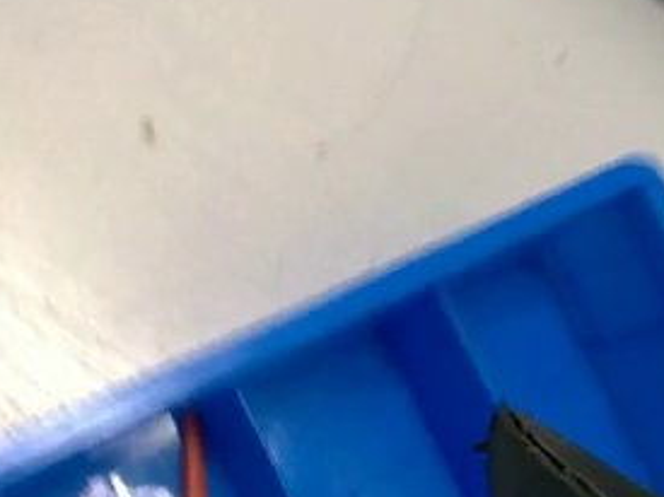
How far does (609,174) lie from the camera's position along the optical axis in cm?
34.6

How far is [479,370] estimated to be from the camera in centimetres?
33.2

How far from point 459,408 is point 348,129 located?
13.4 centimetres

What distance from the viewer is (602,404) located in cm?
40.4

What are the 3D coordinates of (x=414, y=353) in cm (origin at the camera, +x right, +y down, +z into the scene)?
(3.1, 4.1, 36.5)

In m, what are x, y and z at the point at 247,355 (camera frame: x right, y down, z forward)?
(-0.026, 0.033, 0.289)

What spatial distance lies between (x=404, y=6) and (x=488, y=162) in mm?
82

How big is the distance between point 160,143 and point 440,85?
132 millimetres

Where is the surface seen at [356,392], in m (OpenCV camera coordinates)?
(0.009, 0.057, 0.373)

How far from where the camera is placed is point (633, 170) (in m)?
0.35

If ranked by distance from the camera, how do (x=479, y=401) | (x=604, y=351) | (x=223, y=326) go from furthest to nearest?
(x=604, y=351) > (x=223, y=326) > (x=479, y=401)

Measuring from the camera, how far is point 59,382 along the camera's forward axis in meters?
0.34

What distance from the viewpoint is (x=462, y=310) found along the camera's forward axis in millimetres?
399

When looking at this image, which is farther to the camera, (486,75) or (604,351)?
(486,75)

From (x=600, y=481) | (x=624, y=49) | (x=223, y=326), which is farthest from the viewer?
(x=624, y=49)

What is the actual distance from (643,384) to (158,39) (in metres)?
0.24

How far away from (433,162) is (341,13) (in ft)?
0.26

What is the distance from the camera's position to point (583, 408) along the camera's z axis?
0.40 meters

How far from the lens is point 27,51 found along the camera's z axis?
379mm

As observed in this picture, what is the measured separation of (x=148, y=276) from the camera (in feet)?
1.20

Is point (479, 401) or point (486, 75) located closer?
point (479, 401)

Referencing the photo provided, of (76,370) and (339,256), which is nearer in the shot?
(76,370)

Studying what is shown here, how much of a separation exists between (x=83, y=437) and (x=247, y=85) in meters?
0.19
